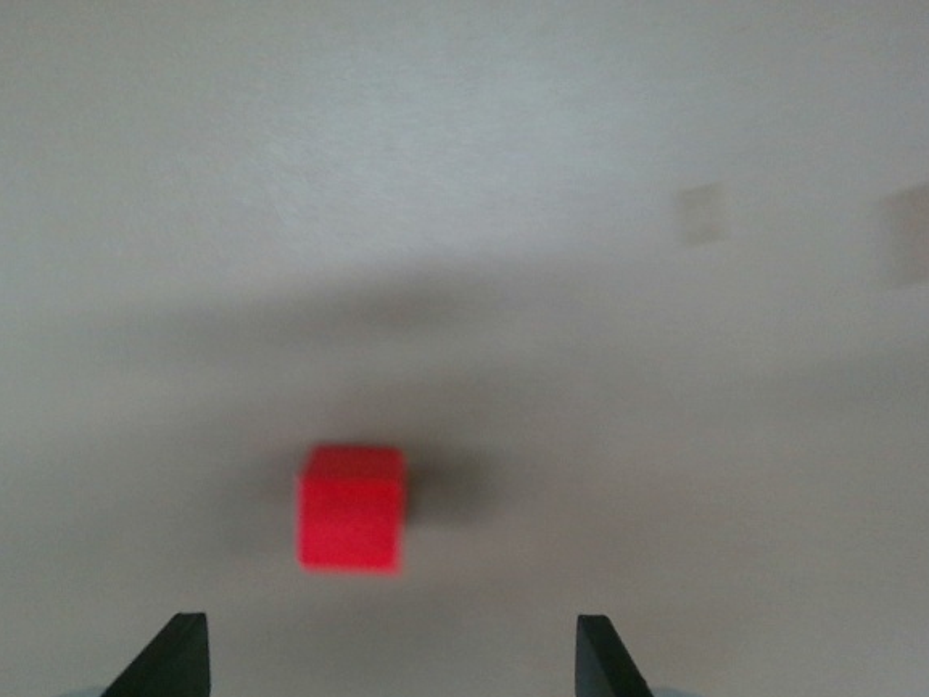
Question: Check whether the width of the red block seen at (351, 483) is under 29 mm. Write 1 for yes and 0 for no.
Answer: 0

